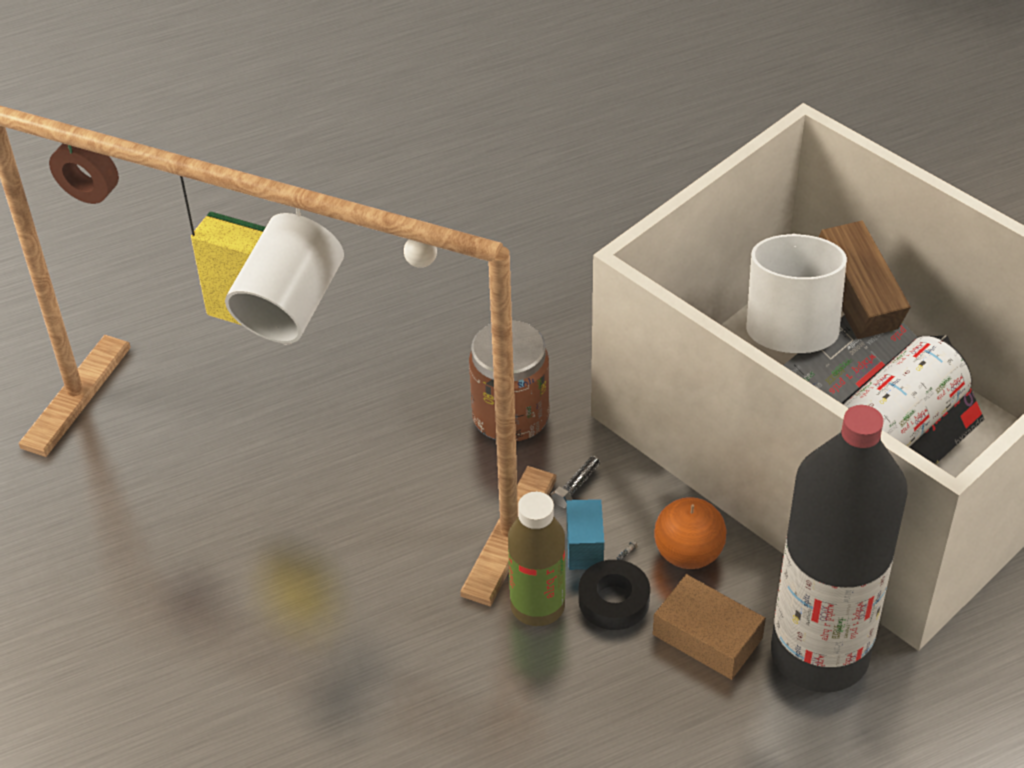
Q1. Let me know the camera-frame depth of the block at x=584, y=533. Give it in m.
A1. 1.62 m.

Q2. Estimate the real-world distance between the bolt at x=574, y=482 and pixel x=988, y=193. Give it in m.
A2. 0.63 m.

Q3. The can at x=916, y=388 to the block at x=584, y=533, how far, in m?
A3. 0.32 m.

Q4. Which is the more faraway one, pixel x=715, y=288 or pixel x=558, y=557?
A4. Pixel x=715, y=288.

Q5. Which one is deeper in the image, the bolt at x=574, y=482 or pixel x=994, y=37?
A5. Pixel x=994, y=37.

